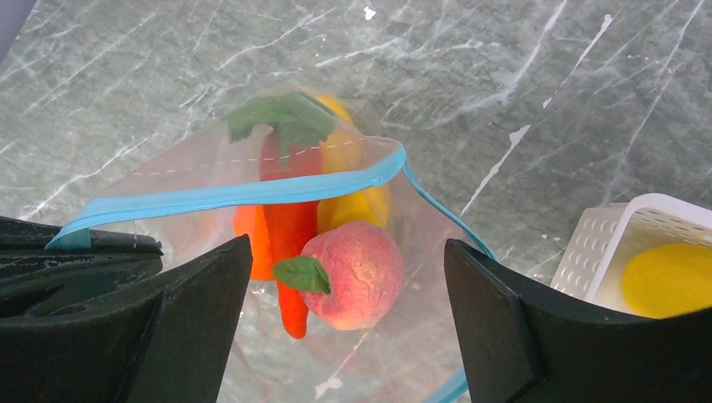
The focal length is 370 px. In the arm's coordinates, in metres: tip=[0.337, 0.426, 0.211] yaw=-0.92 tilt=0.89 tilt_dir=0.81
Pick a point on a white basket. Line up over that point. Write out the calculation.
White basket: pixel (661, 211)
Going straight down, the gripper lands at: (383, 228)
Gap right in the picture ≈ 0.179 m
Gap up in the picture ≈ 0.012 m
Picture right, in the arm's axes = (cos(yaw), sin(yaw)) = (cos(-0.92), sin(-0.92)) = (0.606, -0.796)
Picture up, in the arm's axes = (-sin(yaw), cos(yaw)) = (0.796, 0.606)
Move = gap right * picture right + gap up * picture up = 0.179 * (0.606, -0.796) + 0.012 * (0.796, 0.606) = (0.118, -0.135) m
Goal = tip + move = (0.337, 0.426) + (0.118, -0.135) = (0.455, 0.291) m
Distance to move = sqrt(0.118^2 + (-0.135)^2) = 0.179 m
Lined up before moving (within 0.02 m)? 0.179 >= 0.02, so no
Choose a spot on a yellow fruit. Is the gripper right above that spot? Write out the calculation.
Yellow fruit: pixel (666, 281)
Going straight down, the gripper lands at: (383, 228)
Gap right in the picture ≈ 0.196 m
Gap up in the picture ≈ -0.038 m
Picture right, in the arm's axes = (cos(yaw), sin(yaw)) = (cos(-0.92), sin(-0.92)) = (0.606, -0.796)
Picture up, in the arm's axes = (-sin(yaw), cos(yaw)) = (0.796, 0.606)
Move = gap right * picture right + gap up * picture up = 0.196 * (0.606, -0.796) + (-0.038) * (0.796, 0.606) = (0.089, -0.179) m
Goal = tip + move = (0.337, 0.426) + (0.089, -0.179) = (0.426, 0.247) m
Distance to move = sqrt(0.089^2 + (-0.179)^2) = 0.200 m
Lined up (within 0.02 m)? 0.200 >= 0.02, so no
